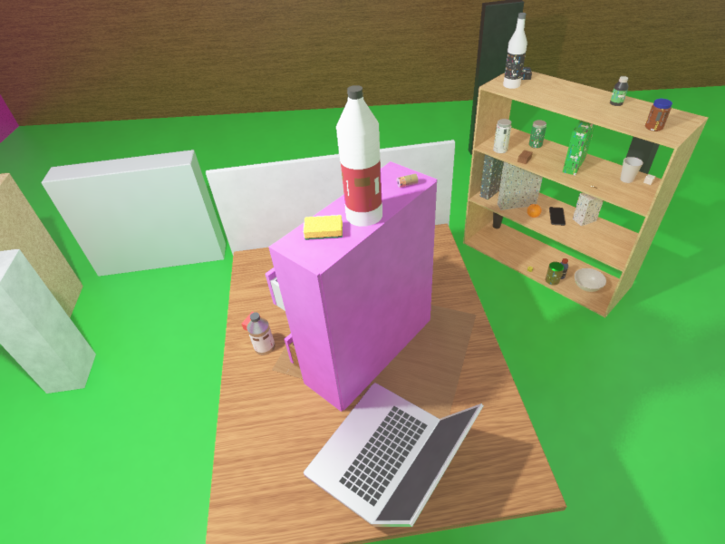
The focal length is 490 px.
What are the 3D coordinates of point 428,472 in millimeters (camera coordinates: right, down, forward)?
(153, 467, 1131)

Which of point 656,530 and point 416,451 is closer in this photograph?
point 416,451

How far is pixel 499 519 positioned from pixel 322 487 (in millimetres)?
446

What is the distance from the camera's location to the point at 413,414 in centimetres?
137.7

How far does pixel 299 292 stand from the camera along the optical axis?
1.139 metres

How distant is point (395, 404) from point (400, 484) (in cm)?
23.7

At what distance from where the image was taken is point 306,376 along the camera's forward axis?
1439mm

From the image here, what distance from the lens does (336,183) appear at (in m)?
1.827

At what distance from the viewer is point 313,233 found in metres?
1.105

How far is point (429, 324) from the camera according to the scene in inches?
64.13

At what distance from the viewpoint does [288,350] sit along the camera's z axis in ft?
4.868

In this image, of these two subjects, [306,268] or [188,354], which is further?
[188,354]

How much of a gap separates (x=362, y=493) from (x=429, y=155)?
1.168 metres

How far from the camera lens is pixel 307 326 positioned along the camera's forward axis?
1222 mm

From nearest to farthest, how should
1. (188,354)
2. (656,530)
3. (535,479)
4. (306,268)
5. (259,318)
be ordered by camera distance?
(306,268), (535,479), (259,318), (656,530), (188,354)

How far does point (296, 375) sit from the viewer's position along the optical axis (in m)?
1.513

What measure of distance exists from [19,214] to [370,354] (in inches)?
78.10

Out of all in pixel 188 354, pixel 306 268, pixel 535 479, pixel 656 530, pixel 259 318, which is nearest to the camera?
pixel 306 268

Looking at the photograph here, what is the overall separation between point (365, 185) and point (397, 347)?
0.634m

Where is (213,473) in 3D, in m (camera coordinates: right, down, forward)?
(-0.400, 0.541, 1.304)

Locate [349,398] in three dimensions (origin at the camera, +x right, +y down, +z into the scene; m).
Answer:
(-0.038, 0.366, 1.408)

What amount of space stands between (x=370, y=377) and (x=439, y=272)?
538 mm

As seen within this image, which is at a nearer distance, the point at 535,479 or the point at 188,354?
the point at 535,479
